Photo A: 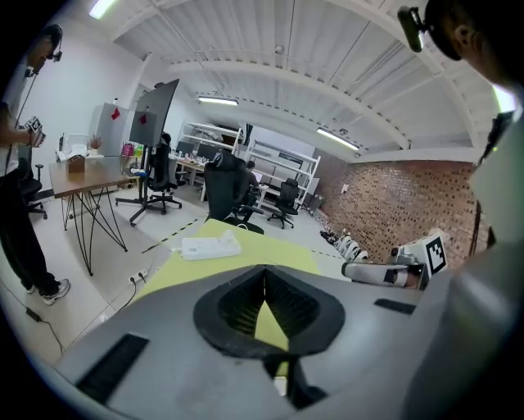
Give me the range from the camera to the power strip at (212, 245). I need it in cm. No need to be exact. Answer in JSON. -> {"result_cm": 43}
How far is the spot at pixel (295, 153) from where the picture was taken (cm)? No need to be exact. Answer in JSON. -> {"result_cm": 320}
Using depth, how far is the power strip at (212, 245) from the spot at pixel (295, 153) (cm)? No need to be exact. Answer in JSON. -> {"result_cm": 338}
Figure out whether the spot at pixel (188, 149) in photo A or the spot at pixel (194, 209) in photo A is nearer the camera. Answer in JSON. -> {"result": "spot at pixel (194, 209) in photo A"}
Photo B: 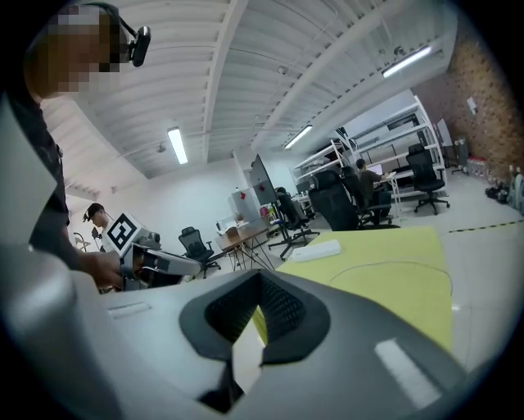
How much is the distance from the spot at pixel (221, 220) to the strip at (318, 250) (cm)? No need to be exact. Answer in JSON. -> {"result_cm": 222}
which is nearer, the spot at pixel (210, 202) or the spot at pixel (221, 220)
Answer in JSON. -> {"result": "spot at pixel (221, 220)"}
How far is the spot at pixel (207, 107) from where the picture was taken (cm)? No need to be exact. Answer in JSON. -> {"result_cm": 149}
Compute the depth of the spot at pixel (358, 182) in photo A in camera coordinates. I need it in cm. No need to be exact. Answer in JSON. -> {"result_cm": 301}
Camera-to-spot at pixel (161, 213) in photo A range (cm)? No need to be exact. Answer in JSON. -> {"result_cm": 163}
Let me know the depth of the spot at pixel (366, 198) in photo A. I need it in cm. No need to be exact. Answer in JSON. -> {"result_cm": 254}
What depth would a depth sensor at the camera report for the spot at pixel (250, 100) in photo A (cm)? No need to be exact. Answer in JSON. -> {"result_cm": 288}
